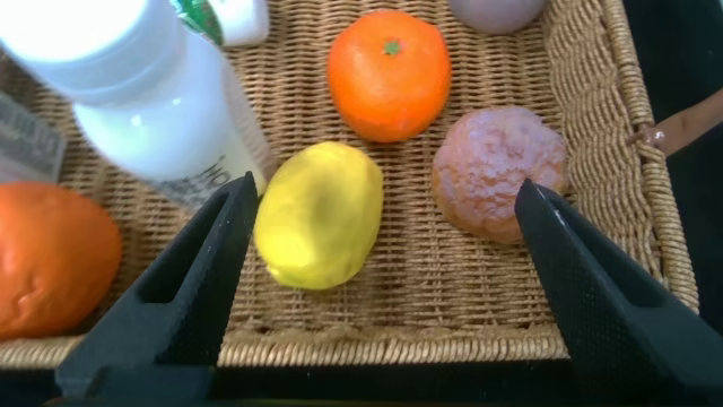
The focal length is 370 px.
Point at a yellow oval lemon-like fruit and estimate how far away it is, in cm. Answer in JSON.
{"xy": [320, 209], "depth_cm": 17.1}
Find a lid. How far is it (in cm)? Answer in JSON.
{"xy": [92, 45], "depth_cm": 8.4}
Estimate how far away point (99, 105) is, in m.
0.101
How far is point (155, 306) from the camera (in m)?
0.076
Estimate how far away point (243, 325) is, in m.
0.213
